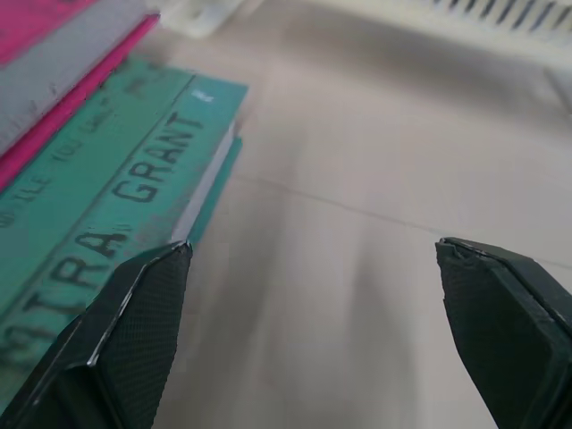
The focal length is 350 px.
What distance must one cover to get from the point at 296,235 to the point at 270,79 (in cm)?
12.3

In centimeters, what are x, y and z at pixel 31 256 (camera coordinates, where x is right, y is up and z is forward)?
(-7.0, -1.1, 9.8)

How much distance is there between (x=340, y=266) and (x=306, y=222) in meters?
0.03

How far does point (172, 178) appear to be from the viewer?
124mm

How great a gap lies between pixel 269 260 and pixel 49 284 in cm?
7.6

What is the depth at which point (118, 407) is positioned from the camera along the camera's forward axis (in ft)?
0.20

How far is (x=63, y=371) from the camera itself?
5.4cm

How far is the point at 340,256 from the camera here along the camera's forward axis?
151 mm

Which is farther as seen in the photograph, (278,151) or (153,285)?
(278,151)

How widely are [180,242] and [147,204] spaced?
0.02 metres

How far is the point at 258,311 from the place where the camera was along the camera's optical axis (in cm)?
12.8

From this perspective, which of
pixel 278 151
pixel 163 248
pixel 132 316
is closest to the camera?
pixel 132 316

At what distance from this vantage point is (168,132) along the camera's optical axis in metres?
0.14

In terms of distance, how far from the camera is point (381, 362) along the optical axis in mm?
123

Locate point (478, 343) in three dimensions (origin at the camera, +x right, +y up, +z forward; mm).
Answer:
(44, -29, 77)

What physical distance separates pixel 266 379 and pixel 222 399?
16 millimetres

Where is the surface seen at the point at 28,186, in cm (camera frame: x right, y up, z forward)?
(-8.2, 0.9, 11.3)

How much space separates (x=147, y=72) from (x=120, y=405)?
0.14 m

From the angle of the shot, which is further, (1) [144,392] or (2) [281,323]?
(2) [281,323]

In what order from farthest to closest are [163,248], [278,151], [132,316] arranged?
[278,151] > [163,248] > [132,316]

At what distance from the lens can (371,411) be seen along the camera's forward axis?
11.3 centimetres

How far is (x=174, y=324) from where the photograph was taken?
0.289 feet
